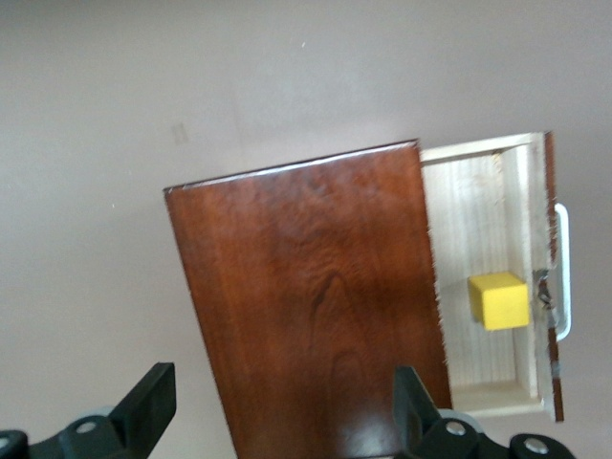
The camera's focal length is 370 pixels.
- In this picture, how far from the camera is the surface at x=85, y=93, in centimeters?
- 57.2 cm
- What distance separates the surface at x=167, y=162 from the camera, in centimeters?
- 58.3 cm
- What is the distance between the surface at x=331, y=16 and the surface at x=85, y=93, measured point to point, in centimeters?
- 39.2 cm
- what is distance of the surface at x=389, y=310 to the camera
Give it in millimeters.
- 380 mm
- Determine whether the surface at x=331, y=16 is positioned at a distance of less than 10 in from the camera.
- No
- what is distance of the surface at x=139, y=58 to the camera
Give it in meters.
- 0.552 m
